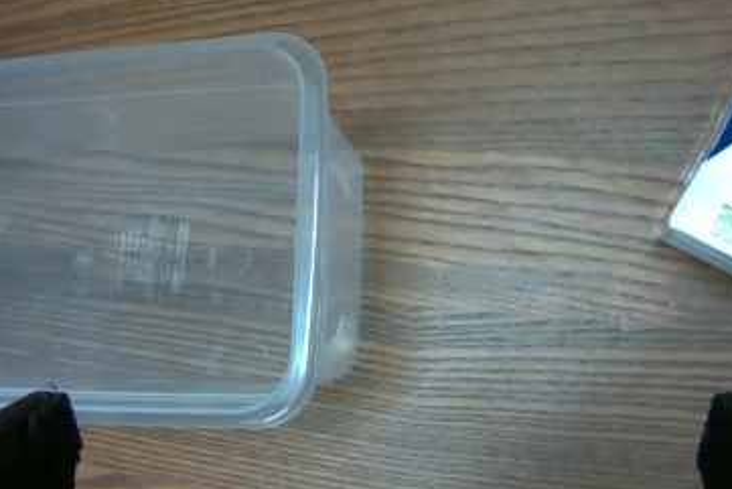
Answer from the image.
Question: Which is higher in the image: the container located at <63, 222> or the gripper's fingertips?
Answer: The container located at <63, 222>

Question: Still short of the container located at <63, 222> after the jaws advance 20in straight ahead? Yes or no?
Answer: No

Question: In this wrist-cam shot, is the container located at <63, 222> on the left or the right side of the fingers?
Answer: Left

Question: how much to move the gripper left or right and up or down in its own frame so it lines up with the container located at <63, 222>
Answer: Left 6.7in, down 3.6in

